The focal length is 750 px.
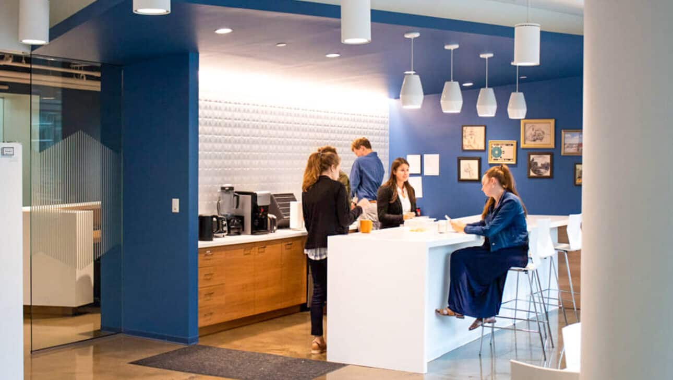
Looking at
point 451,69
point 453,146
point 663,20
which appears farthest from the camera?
point 453,146

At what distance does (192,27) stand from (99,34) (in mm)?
810

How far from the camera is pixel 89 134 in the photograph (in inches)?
269

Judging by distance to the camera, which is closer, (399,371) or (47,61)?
(399,371)

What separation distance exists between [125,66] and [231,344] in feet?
9.06

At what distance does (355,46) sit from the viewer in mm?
6090

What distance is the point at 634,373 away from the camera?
6.16 feet

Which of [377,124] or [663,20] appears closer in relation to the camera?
[663,20]

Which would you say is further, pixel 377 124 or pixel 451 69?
pixel 377 124

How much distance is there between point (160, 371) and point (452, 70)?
13.4 feet

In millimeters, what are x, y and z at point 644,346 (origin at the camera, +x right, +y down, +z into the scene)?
(763, 389, 1852)

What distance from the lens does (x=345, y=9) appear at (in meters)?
4.46

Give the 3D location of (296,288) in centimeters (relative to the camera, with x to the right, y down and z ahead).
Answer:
(-41, 102, 775)

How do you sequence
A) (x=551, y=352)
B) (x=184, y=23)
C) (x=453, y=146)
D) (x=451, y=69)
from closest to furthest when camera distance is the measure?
(x=184, y=23)
(x=551, y=352)
(x=451, y=69)
(x=453, y=146)

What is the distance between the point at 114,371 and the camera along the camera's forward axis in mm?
5574

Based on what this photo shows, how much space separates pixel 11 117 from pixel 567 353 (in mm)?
5207

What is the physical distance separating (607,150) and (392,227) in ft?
16.6

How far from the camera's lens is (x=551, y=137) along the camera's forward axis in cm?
876

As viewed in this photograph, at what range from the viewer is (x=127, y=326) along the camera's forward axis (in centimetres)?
695

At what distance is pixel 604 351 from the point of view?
195 cm

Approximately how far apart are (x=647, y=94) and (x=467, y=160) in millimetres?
7880

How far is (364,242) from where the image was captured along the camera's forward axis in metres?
5.54

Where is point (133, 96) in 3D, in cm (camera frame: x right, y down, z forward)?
(-188, -86, 691)
